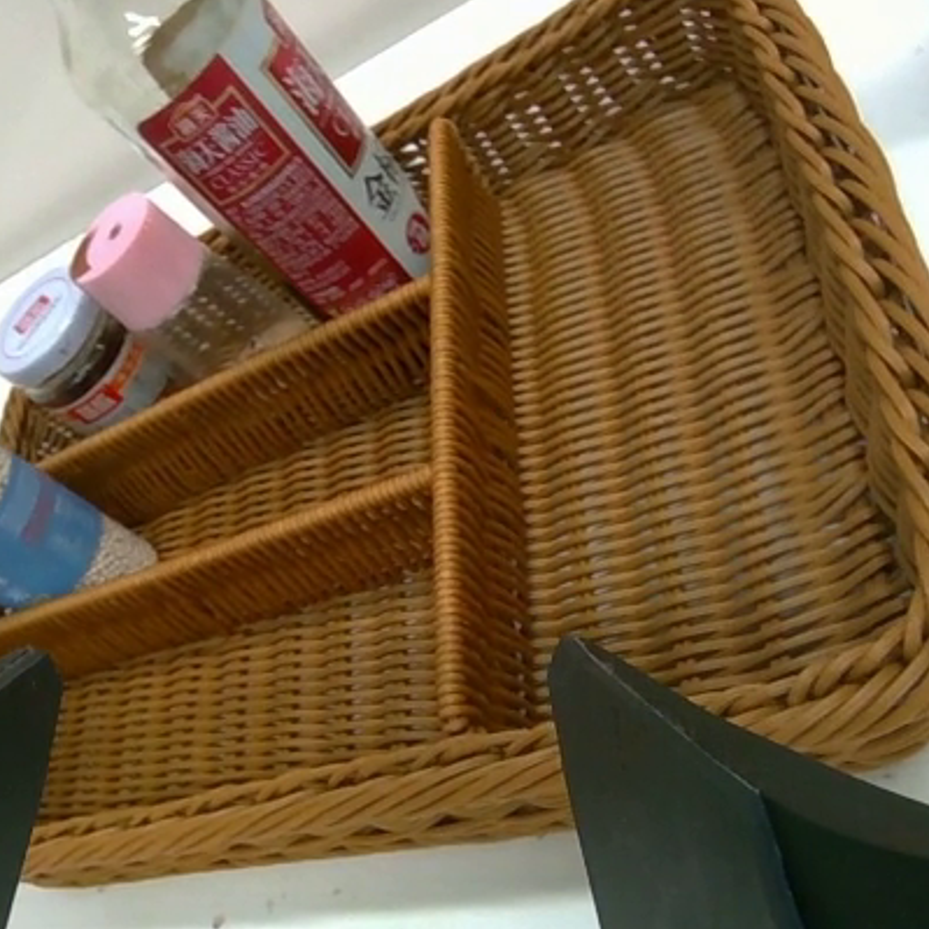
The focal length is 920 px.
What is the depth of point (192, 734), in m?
0.368
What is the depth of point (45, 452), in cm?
48.9
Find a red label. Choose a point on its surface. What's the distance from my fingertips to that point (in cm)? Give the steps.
Where the fingertips would meet: pixel (301, 665), depth: about 14.9 cm
Red label: pixel (217, 131), depth: about 28.4 cm
Ahead = object depth - fingertip depth = 28.4 - 14.9 = 13.5 cm
Right of the fingertips: about -3.1 cm
Down from the fingertips: about -14.8 cm
Distance = sqrt(ahead^2 + right^2 + down^2) = sqrt(13.5^2 + (-3.1)^2 + (-14.8)^2) = 20.3 cm
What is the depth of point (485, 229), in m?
0.362
